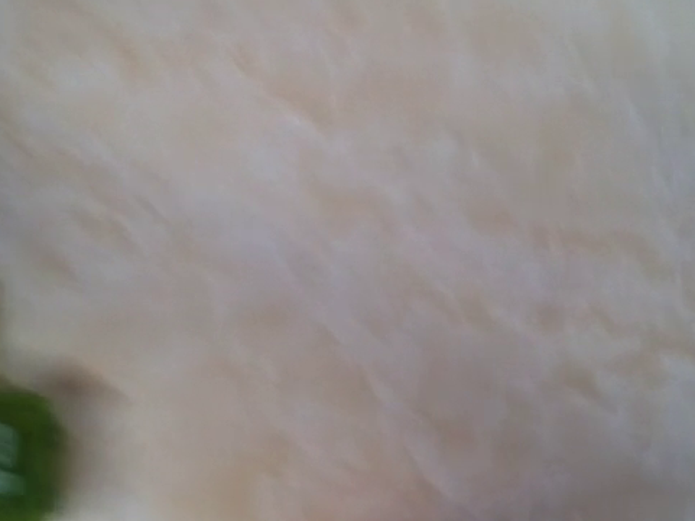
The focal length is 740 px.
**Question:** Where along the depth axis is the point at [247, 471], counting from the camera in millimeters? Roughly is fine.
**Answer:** 223 millimetres

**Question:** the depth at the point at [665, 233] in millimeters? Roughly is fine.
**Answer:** 276 millimetres

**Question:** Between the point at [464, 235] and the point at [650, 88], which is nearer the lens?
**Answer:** the point at [464, 235]

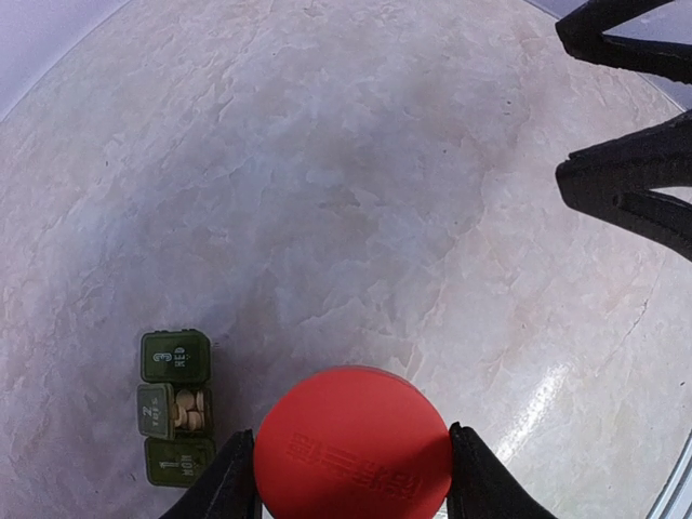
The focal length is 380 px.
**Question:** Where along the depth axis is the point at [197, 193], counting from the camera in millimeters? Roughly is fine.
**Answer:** 249 millimetres

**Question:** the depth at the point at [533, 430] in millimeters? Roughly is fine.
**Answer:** 194 millimetres

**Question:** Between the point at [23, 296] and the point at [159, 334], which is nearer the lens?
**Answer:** the point at [159, 334]

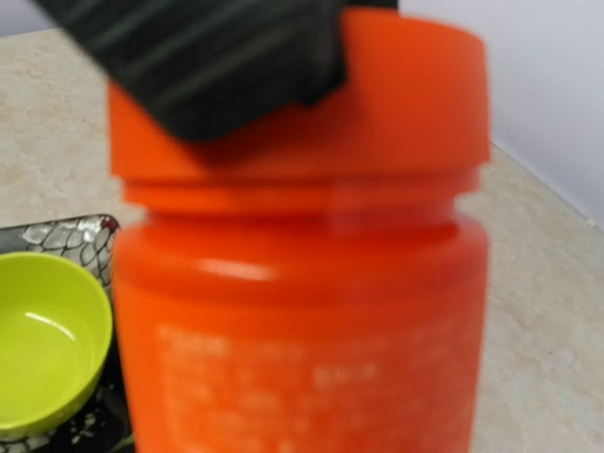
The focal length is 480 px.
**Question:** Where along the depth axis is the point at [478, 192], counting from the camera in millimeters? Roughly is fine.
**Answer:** 509 millimetres

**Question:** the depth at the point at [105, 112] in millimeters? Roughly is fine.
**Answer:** 489 millimetres

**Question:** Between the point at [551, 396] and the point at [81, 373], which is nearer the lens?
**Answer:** the point at [81, 373]

